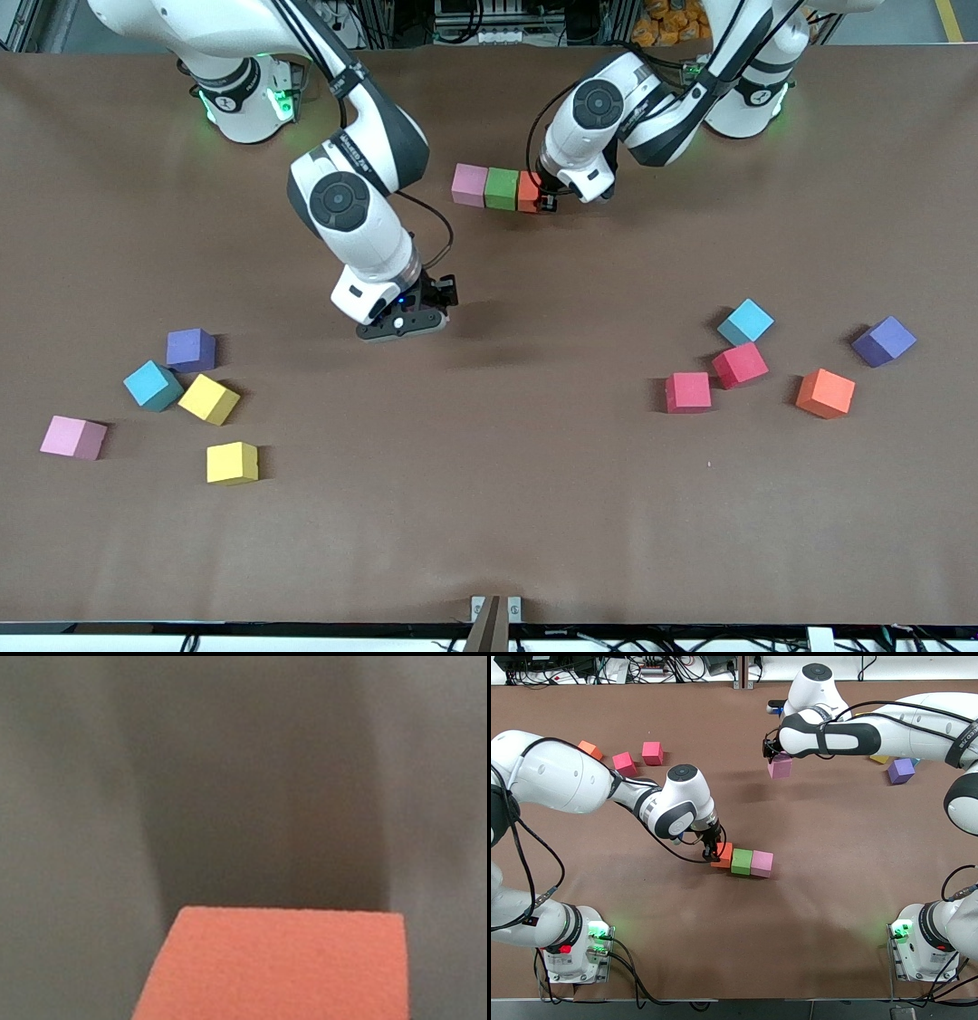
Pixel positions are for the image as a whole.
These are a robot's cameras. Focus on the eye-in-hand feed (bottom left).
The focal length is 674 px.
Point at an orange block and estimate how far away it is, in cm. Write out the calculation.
Position in the image: (281, 977)
Edges: (149, 977), (408, 997)
Span in the image = sqrt((408 - 149)**2 + (997 - 977)**2) = 260 px
Physical span ~ 5.8 cm
Distance = focal length * physical span / span in the image = 674 * 5.8 / 260 = 15.0 cm
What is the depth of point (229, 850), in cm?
20.1
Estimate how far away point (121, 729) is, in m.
0.196
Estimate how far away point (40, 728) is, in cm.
20.3
